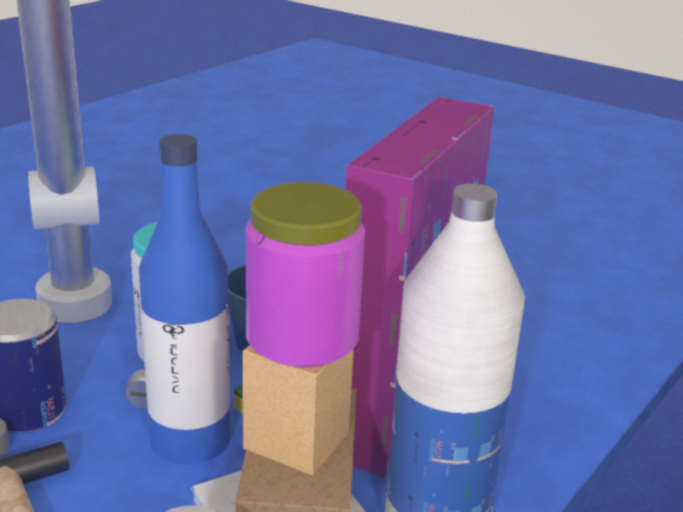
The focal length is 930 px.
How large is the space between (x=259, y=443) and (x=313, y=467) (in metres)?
0.05

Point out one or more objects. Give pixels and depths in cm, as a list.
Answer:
- hammer (2, 478): 78.1 cm
- box (295, 409): 66.2 cm
- bottle (454, 365): 66.0 cm
- can (21, 364): 83.6 cm

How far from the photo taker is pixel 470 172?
0.85m

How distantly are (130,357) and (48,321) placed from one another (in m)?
0.16

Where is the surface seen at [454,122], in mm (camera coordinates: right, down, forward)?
(101, -119, 827)

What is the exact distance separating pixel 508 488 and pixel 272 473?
260mm

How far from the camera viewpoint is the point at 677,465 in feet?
7.00

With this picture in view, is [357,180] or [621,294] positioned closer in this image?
[357,180]

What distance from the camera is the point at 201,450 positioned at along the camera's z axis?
2.767ft

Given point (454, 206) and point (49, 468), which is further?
point (49, 468)

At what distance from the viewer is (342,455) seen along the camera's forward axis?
27.68 inches

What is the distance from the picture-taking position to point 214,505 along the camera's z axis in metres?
0.78

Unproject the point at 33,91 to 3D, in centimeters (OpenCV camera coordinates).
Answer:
(-31.0, -16.5, 92.1)

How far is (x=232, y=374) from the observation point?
3.205 ft

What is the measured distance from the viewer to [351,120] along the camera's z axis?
1.72 m

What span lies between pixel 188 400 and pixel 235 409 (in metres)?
0.12

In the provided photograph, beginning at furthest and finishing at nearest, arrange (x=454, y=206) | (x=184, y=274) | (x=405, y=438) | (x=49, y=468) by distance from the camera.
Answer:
(x=49, y=468) > (x=184, y=274) > (x=405, y=438) > (x=454, y=206)

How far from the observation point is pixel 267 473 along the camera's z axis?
26.80 inches
